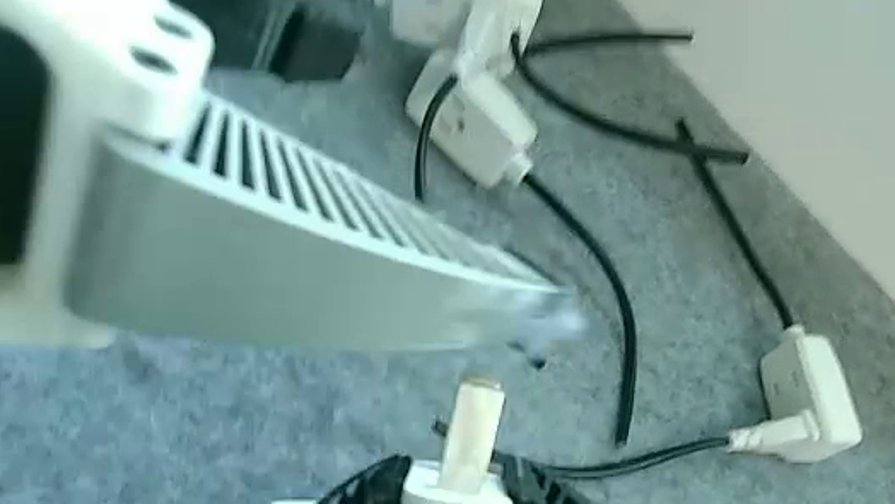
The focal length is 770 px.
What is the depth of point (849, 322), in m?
0.403
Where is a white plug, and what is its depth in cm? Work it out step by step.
Location: (815, 424)
Edge pixels: (786, 459), (833, 349)
Span in the image = √((833 - 786)² + (459 - 349)²) = 120 px
Actual span ≈ 5.2 cm
Distance from the camera = focal length · actual span / span in the image = 770 · 5.2 / 120 = 33.4 cm
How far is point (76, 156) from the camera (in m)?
0.079
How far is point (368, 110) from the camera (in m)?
0.309
